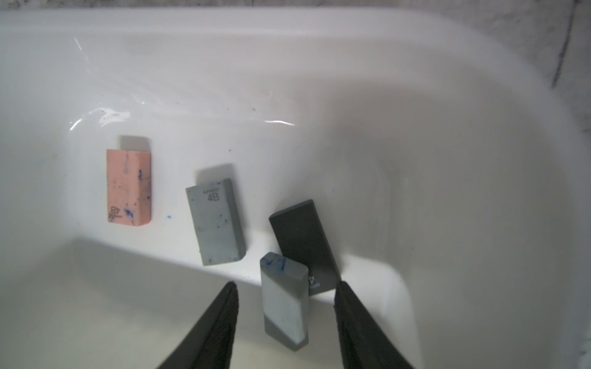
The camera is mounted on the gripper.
(1) If the image were spun a whole turn in its own plane, would the pink eraser at (128, 164) lie to the left or right of the black eraser at (296, 224)?
Solution: left
(2) To tow the pink eraser at (128, 164) farther from the black eraser at (296, 224), which way should the robot drag it, left or right?
Solution: left
